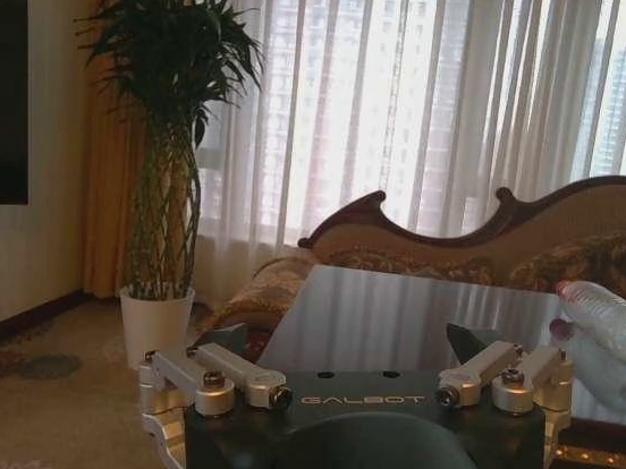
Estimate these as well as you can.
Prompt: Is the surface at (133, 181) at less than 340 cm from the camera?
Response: Yes

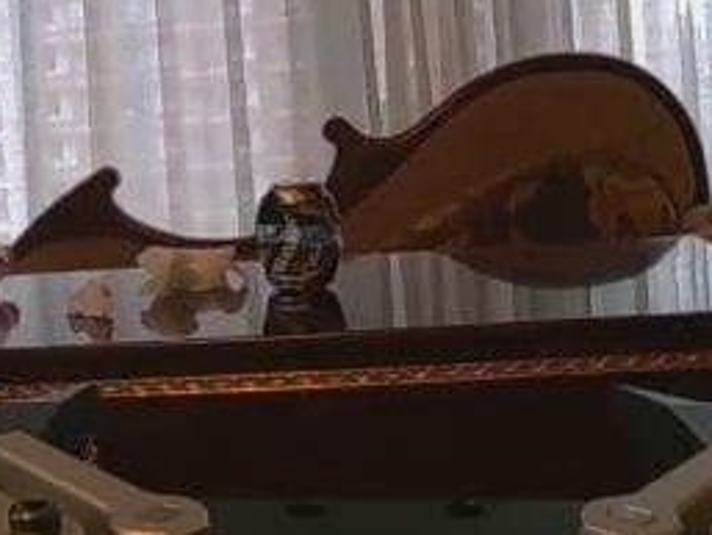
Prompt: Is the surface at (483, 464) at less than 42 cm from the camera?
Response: No

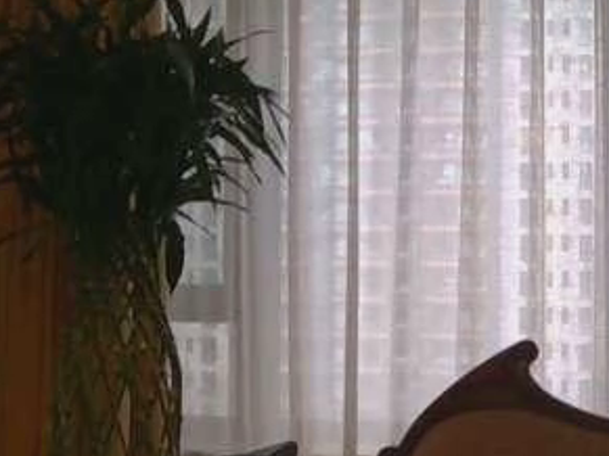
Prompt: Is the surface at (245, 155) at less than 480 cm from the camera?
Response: Yes

